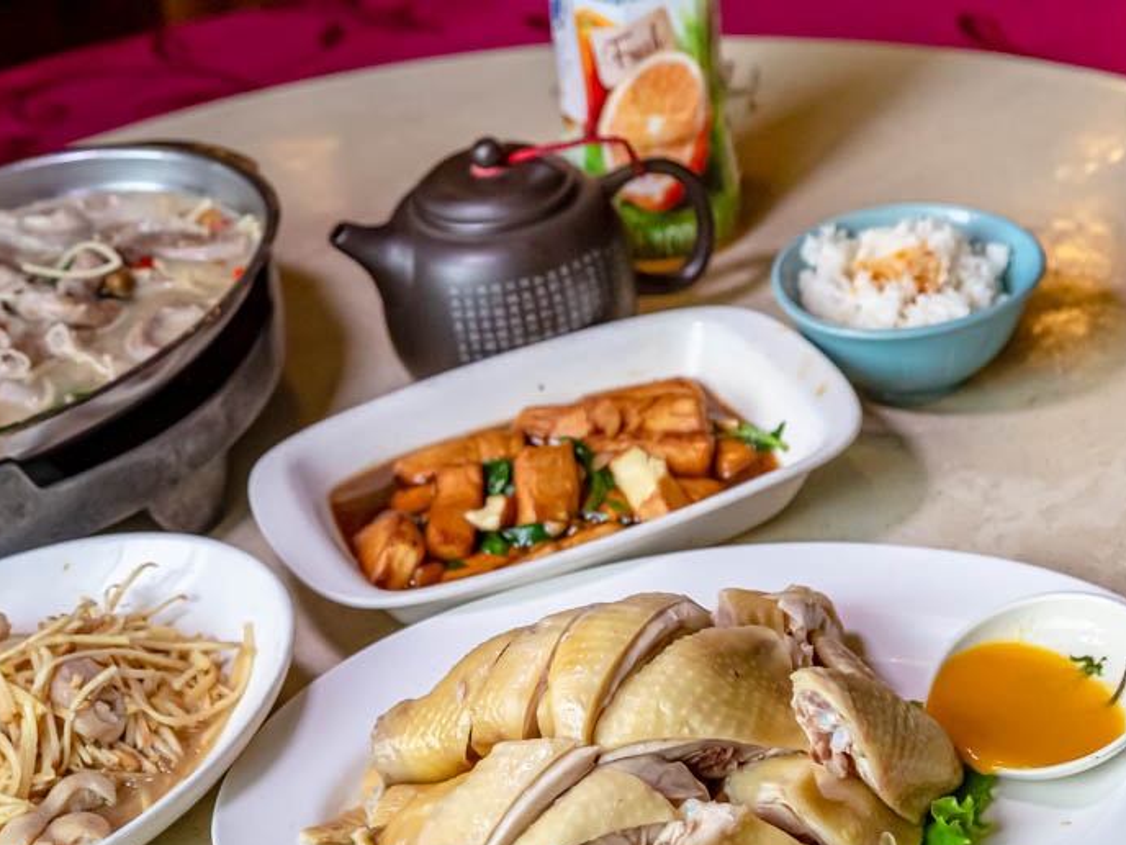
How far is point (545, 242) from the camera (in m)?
0.77
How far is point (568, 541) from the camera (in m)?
0.69
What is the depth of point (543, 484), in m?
0.71
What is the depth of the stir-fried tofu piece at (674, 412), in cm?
72.6
